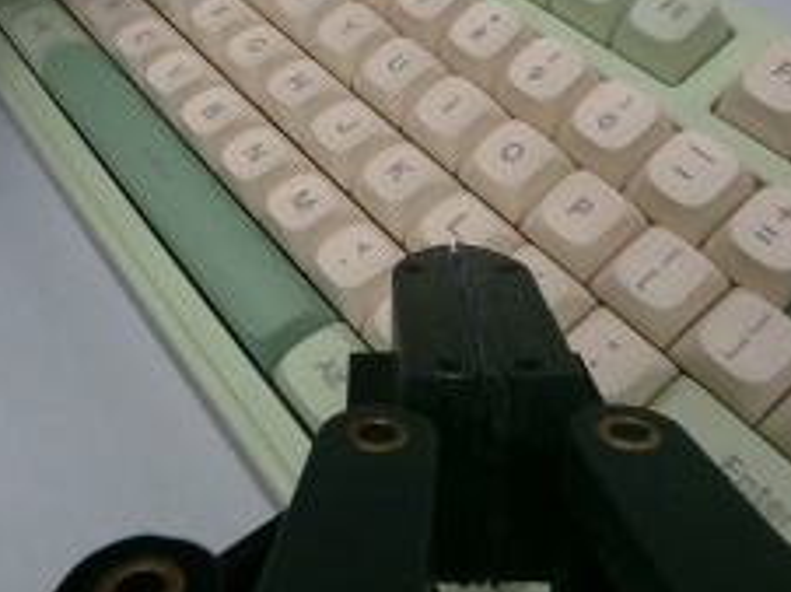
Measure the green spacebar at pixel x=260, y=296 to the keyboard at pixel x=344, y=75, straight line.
0.063 m
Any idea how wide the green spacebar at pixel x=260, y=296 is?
0.017 m
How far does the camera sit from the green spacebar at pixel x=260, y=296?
0.153 m
